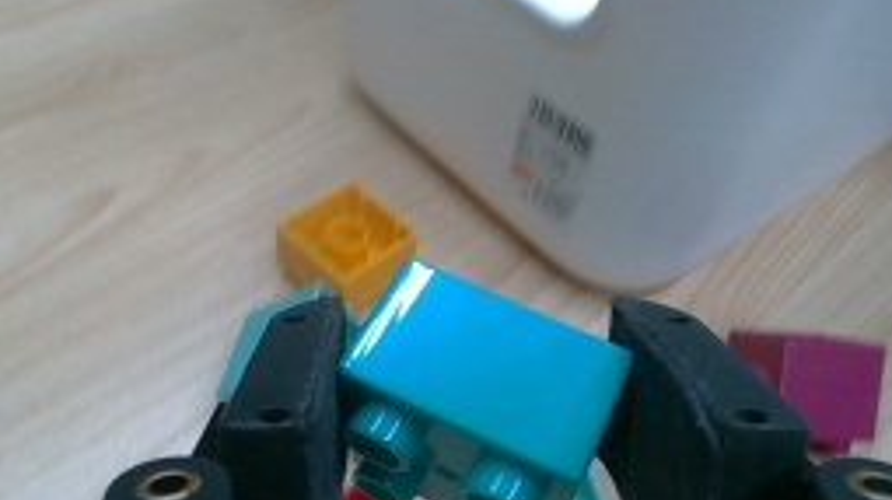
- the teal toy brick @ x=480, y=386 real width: 1.2in.
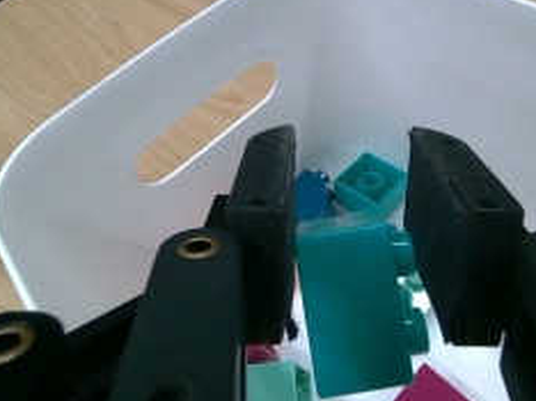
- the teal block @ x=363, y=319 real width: 0.7in.
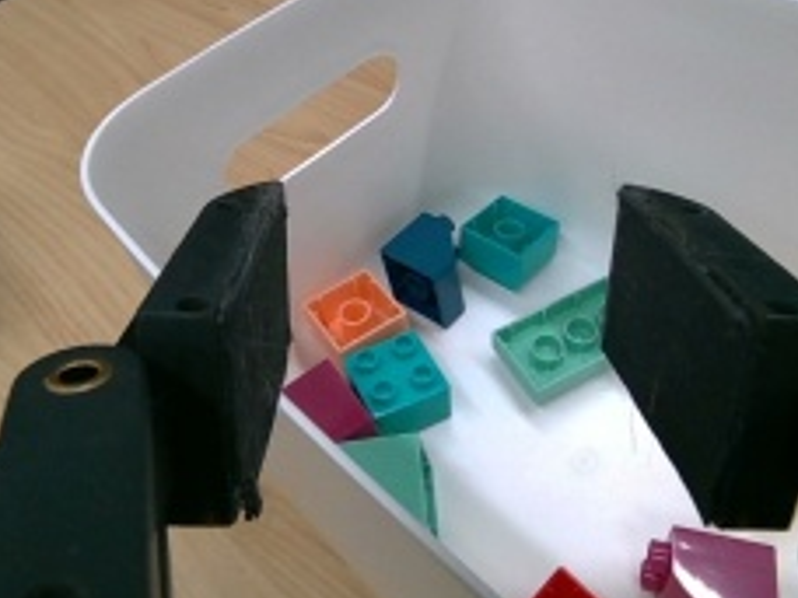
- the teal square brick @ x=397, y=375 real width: 1.1in.
